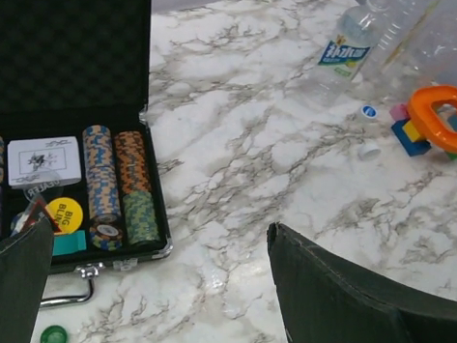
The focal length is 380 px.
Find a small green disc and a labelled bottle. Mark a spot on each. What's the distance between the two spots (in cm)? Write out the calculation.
Small green disc: at (54, 335), depth ≈ 42.3 cm
Labelled bottle: at (430, 52), depth ≈ 59.4 cm
Offset in the image plane ≈ 66.0 cm
Depth offset = 59.4 - 42.3 = 17.1 cm
Distance = √(offset in the image plane² + depth offset²) = √(66.0² + 17.1²) = 68.2 cm
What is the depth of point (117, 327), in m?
0.445
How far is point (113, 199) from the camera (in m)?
0.477
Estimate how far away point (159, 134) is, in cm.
59.1
